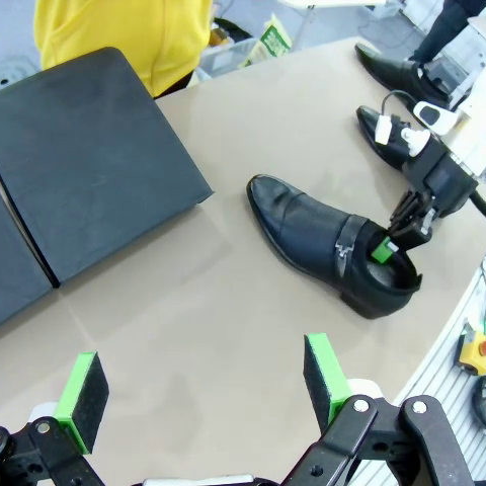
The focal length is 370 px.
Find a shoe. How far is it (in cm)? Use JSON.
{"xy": [329, 243], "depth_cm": 44.9}
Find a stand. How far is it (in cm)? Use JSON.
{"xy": [84, 152], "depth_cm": 40.4}
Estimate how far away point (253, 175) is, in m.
0.55
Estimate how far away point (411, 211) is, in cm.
40.7
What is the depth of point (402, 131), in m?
0.38
